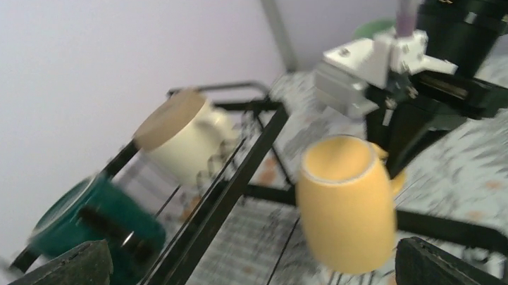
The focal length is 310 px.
In this photo, which edge of the tan cup located at x=344, y=195 faces toward the dark green cup located at x=95, y=214: left or right? Answer: Left
If the gripper were lined up over the tan cup located at x=344, y=195 but meant to reach the dark green cup located at x=95, y=214, which way should it shift in the image, right or left? Answer: Left
